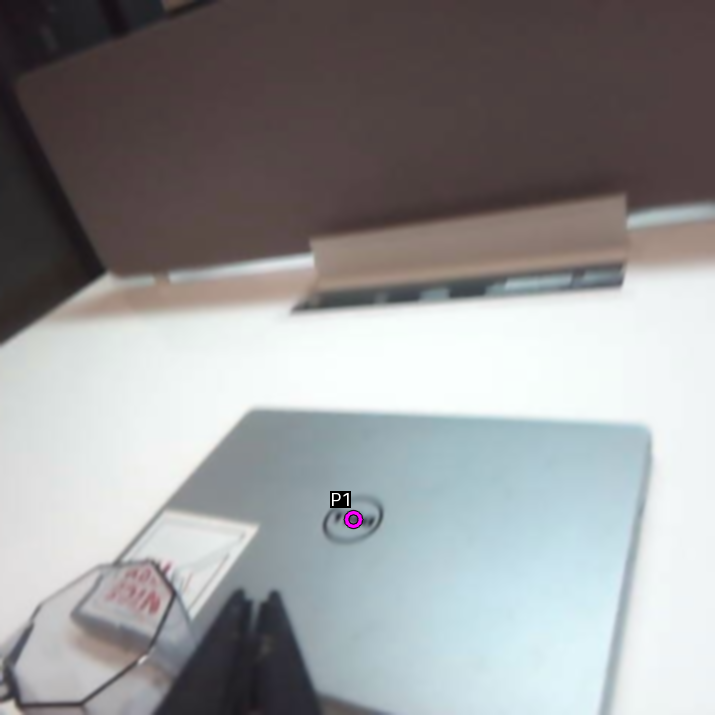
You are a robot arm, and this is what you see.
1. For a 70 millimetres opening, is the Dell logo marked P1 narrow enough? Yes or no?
Yes
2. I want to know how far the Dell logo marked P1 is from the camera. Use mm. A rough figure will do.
~438 millimetres
